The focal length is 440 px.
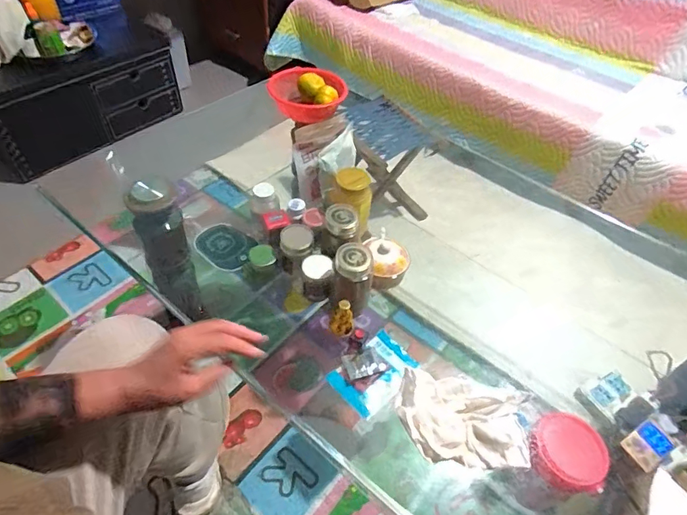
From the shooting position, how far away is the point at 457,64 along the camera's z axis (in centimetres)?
144.2

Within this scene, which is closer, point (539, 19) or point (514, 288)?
point (514, 288)

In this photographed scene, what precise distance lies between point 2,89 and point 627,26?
78.61 inches

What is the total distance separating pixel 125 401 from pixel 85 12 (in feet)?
5.480

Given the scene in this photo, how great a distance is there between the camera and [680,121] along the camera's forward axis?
125.6cm

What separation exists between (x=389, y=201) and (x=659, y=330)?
838mm

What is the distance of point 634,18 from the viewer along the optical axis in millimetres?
1414

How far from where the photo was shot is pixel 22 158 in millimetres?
1450

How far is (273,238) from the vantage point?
92.7 centimetres

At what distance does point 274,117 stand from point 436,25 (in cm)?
66.5

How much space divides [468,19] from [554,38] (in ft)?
1.022

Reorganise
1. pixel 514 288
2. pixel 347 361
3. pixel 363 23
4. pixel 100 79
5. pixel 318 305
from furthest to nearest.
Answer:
pixel 363 23 → pixel 100 79 → pixel 514 288 → pixel 318 305 → pixel 347 361

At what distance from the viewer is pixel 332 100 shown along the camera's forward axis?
0.937 metres

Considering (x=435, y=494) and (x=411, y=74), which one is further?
(x=411, y=74)

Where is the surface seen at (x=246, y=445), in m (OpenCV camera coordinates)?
(-0.207, 0.401, 0.946)

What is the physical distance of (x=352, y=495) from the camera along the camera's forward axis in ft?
2.940

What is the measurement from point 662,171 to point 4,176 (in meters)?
1.985

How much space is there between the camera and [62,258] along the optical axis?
1.249 m

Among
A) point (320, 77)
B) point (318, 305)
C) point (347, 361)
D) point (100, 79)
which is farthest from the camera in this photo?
point (100, 79)

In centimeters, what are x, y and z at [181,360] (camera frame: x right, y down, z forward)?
(-17.7, 11.2, 48.3)

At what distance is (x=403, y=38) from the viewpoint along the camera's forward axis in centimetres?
152.9

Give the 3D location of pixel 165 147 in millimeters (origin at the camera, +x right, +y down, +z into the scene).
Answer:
(-666, -412, 1658)

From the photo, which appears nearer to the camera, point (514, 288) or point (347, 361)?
point (347, 361)
